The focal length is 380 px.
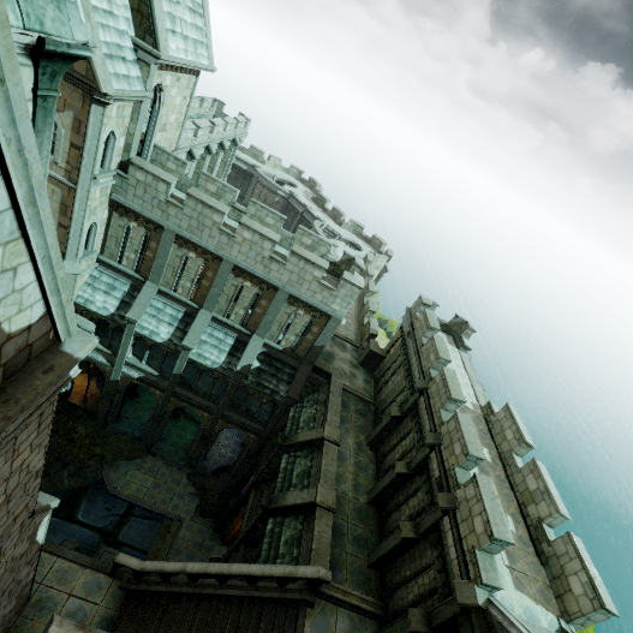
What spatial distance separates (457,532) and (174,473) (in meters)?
19.1

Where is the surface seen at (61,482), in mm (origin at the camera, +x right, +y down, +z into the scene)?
(-14589, 9528, 21114)

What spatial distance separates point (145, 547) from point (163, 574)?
355 inches

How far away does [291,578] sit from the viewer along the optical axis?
41.2 feet

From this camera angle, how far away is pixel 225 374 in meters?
21.6

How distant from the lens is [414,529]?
44.7ft

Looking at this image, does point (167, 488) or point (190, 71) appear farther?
point (167, 488)

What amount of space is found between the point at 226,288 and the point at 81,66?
10.6 meters

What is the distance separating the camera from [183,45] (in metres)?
18.2

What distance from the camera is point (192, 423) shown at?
28.1 meters

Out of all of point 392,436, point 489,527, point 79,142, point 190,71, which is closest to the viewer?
point 489,527

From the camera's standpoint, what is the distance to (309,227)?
49.4 meters

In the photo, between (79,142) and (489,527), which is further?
(79,142)

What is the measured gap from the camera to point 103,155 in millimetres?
17325

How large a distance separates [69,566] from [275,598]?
769cm

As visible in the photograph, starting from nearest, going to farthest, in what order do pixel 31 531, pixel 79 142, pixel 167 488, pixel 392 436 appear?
1. pixel 31 531
2. pixel 79 142
3. pixel 392 436
4. pixel 167 488

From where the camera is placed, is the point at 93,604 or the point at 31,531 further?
the point at 93,604

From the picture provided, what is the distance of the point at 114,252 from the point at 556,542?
23.0 metres

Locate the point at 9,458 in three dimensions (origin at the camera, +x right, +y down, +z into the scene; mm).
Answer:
(-4685, 2168, 5615)

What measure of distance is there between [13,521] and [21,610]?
8.13m

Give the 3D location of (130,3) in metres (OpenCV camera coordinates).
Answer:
(-7.38, -12.34, 15.73)

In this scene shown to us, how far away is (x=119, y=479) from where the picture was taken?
22522 millimetres

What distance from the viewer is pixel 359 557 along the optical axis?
48.3 feet
